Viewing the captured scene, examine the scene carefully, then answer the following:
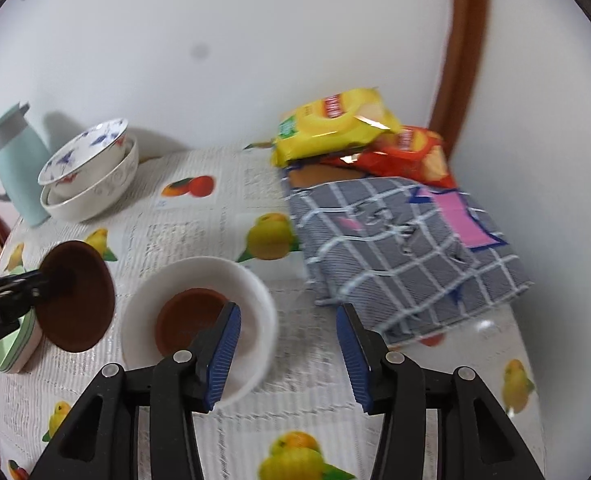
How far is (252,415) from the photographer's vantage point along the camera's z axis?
16.7 cm

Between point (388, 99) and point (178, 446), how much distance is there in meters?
0.543

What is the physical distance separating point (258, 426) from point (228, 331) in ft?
0.450

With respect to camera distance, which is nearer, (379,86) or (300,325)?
(300,325)

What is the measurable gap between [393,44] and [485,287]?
0.423 metres

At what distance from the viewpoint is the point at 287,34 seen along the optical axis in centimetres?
30.5

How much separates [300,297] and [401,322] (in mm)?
99

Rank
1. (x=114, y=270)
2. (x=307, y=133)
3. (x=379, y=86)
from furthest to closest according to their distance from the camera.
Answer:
(x=379, y=86), (x=307, y=133), (x=114, y=270)

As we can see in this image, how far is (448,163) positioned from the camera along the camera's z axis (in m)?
0.483

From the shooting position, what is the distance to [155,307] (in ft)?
0.591

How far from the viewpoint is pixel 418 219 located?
26.3 cm

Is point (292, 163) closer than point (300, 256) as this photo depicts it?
No

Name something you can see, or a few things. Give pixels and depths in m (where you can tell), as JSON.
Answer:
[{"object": "pale blue jug", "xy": [19, 163]}, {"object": "folded checked cloth", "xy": [398, 245], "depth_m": 0.247}, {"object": "white bowl", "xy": [243, 294], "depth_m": 0.193}, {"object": "fruit-print cloth", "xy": [202, 229], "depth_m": 0.292}]

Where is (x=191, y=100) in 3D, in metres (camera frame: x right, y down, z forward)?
(-0.179, -0.244, 0.360)

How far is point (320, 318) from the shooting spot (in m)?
0.225

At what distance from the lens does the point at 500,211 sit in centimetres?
34.9

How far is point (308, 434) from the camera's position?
0.158 metres

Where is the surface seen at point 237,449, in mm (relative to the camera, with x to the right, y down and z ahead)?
(-45, 168, 146)
